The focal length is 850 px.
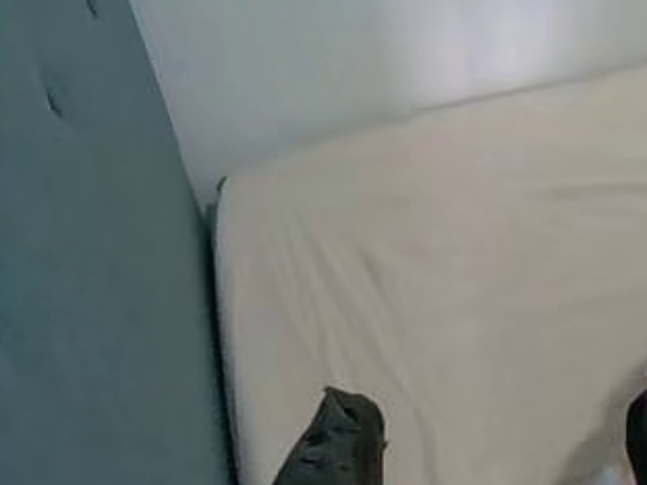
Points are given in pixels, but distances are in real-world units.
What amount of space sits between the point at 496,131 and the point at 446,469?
46.3 centimetres

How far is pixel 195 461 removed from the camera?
504mm

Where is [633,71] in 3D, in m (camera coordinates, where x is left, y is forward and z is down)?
(-0.360, 0.974, -0.199)

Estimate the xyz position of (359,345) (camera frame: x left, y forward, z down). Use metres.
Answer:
(-0.030, 0.668, 0.081)

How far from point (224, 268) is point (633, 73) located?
531 millimetres

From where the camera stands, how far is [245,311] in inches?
28.75

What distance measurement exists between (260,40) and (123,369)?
580 mm

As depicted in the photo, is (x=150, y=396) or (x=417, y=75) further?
(x=417, y=75)

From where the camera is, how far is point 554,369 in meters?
0.592

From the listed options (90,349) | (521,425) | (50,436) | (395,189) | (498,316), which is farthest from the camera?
(395,189)

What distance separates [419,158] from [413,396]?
1.137 feet

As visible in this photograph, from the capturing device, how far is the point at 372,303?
27.94 inches

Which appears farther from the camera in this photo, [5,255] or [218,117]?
[218,117]

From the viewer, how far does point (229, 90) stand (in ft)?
3.069

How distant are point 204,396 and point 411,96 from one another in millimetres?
491

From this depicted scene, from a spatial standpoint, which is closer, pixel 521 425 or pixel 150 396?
pixel 150 396

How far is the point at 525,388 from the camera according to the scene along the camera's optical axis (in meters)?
0.585

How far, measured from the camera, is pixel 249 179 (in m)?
0.918

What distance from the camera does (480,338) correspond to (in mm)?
642

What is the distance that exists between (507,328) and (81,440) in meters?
0.404

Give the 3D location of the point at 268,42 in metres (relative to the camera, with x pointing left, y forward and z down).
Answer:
(0.054, 0.922, -0.206)

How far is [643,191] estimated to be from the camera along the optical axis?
2.510 feet

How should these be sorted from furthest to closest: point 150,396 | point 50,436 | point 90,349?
1. point 150,396
2. point 90,349
3. point 50,436
